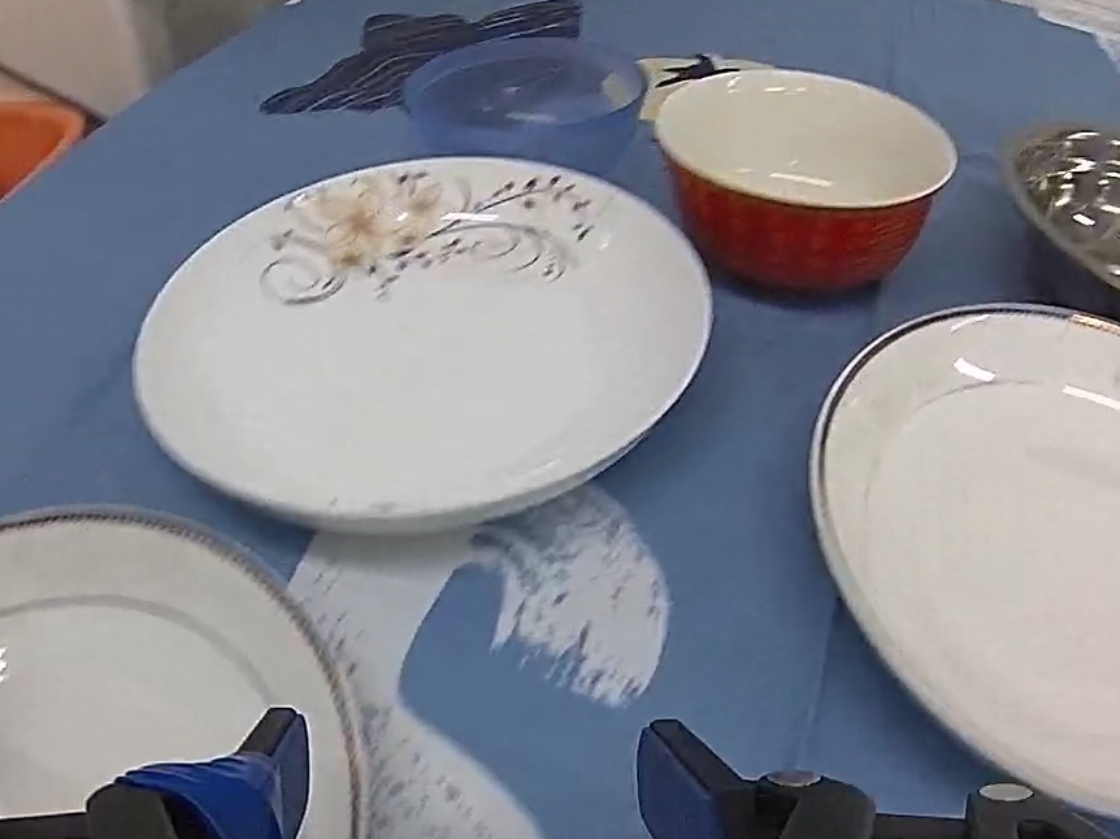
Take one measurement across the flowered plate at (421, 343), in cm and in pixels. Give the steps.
Physical size ≈ 17.9 cm
Opposite edges: (137, 400), (708, 291)
Size in pixels = √((708 − 137)² + (400 − 291)²) = 581 px
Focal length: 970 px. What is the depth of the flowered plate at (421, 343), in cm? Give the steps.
Depth = focal length × physical size ÷ size in pixels = 970 × 17.9 ÷ 581 = 29.9 cm
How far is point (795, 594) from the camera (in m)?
0.252
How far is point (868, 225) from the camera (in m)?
0.290
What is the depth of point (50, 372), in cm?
34.5
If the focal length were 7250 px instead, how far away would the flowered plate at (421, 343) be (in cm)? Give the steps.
Depth = focal length × physical size ÷ size in pixels = 7250 × 17.9 ÷ 581 = 223.4 cm
